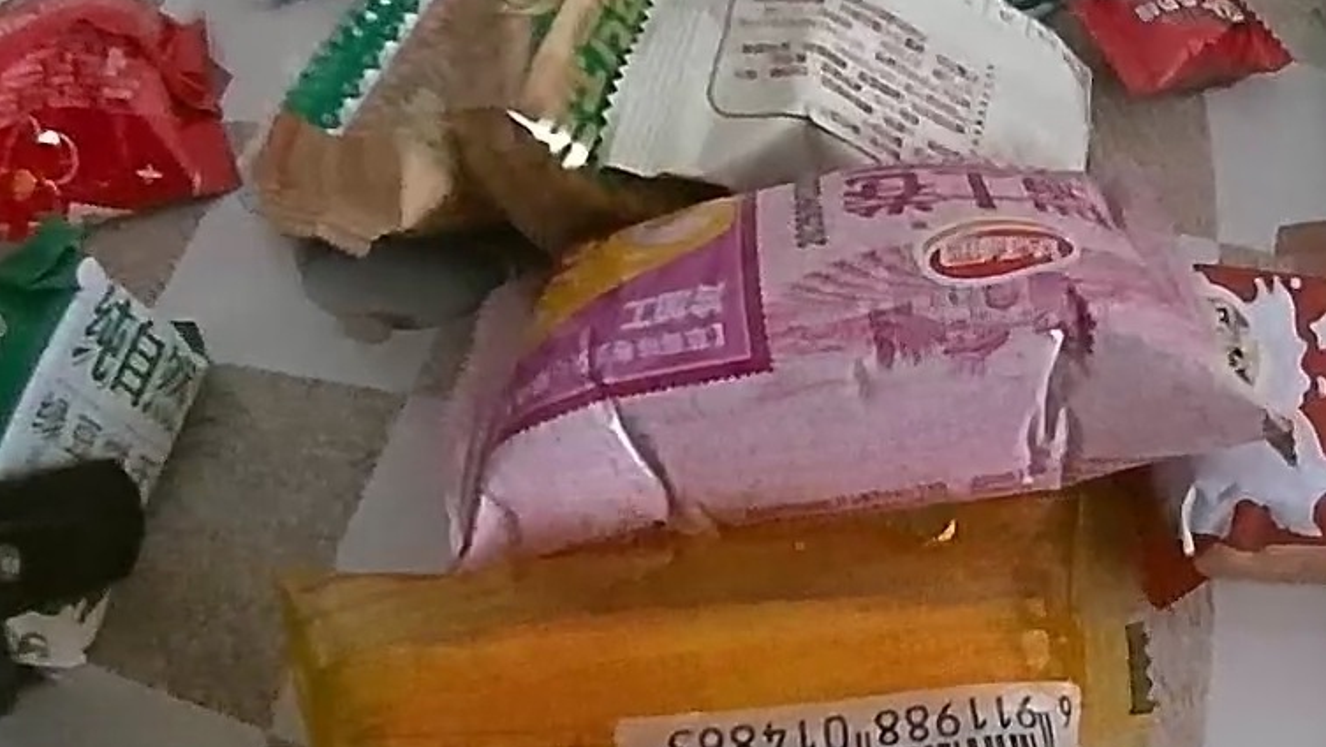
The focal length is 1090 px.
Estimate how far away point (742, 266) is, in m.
0.126
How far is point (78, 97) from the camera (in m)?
0.199
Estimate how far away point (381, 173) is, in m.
0.164
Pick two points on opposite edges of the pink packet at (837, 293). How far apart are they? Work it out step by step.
Actual size ≈ 4.2 cm
Endpoints: (823, 176), (865, 510)
Apparent size = sqrt((865 - 823)^2 + (510 - 176)^2) = 337 px
